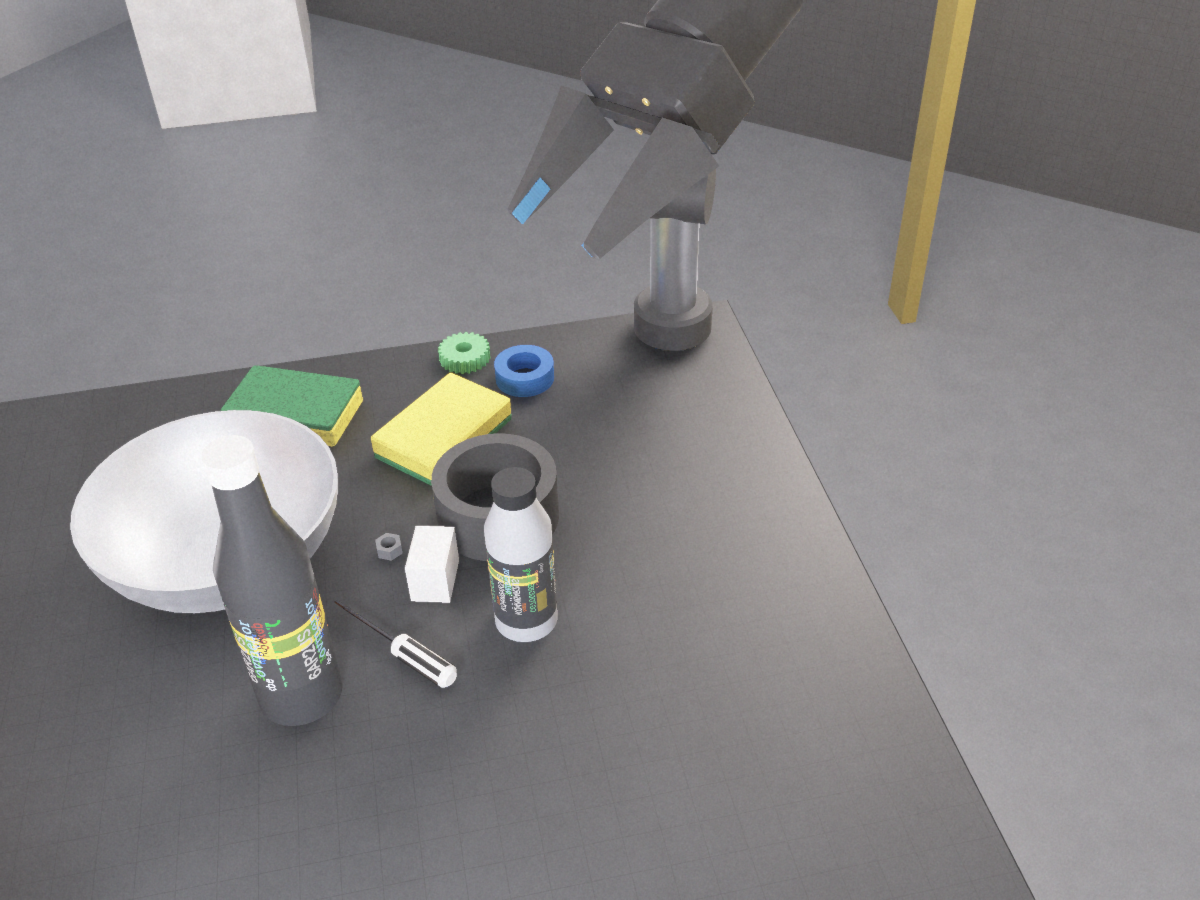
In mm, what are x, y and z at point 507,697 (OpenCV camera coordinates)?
(-66, 176, 856)

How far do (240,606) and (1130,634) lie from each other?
1.746m

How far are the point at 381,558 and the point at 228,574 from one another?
21.9 centimetres

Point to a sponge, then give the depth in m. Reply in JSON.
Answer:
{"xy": [439, 425], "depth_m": 1.043}

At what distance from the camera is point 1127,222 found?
305.8cm

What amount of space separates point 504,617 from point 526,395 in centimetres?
28.6

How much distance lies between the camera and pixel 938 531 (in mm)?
2257

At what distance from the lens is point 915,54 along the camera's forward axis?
3.131 meters

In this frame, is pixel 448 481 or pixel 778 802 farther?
pixel 448 481

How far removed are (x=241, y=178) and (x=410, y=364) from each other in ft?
7.948

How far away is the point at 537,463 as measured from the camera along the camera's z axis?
975 mm

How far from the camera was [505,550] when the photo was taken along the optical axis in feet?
2.720

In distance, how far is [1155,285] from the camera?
9.337 feet

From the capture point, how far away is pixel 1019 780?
185.5cm

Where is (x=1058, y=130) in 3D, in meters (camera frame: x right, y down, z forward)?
(1.165, -0.812, 3.049)

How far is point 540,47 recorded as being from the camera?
12.336ft

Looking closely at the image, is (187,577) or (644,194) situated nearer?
(644,194)

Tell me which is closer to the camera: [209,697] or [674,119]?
[674,119]
